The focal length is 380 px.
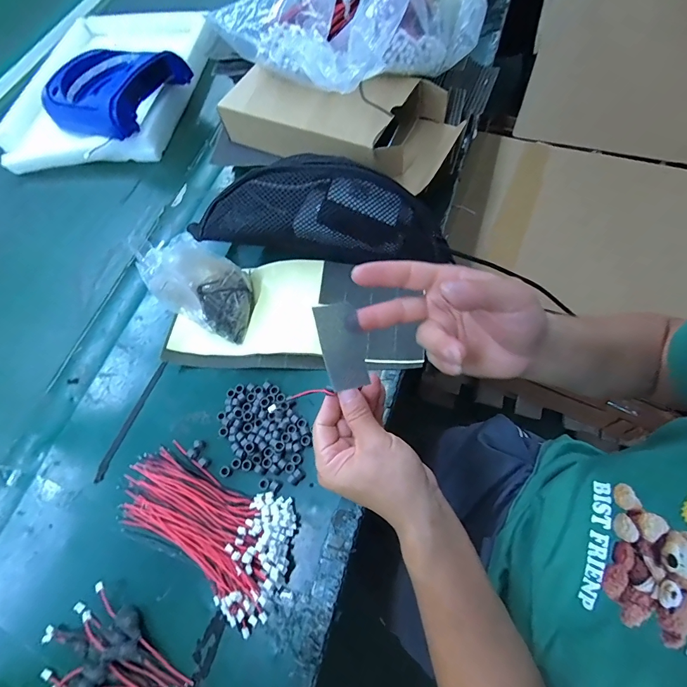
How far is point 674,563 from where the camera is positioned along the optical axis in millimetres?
242

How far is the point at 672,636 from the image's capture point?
0.224 m

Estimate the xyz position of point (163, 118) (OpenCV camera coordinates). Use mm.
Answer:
(-283, -353, 595)

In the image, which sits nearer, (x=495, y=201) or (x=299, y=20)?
(x=299, y=20)

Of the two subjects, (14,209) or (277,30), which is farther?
(14,209)

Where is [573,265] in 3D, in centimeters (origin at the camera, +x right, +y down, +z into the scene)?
(64.1, -21.6, 105.5)

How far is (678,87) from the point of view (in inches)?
32.58

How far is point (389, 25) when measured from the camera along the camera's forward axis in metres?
0.337

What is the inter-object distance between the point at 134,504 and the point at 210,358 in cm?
16.4

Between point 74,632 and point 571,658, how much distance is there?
16.17 inches

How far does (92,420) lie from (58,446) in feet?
0.139

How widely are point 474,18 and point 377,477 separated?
51.0 centimetres

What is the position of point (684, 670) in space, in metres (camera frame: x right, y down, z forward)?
(0.184, 0.176, 0.204)

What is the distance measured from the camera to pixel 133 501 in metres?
0.375

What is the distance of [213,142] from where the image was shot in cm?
54.1

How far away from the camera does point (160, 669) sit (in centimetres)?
31.6

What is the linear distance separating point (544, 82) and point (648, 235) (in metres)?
0.445

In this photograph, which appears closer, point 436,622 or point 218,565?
point 436,622

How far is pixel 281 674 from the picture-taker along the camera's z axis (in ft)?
1.005

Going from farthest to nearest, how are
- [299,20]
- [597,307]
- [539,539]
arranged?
1. [597,307]
2. [299,20]
3. [539,539]

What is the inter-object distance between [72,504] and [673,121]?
1.405 metres

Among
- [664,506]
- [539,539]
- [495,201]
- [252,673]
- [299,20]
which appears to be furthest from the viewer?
[495,201]

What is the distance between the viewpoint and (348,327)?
26.3 cm
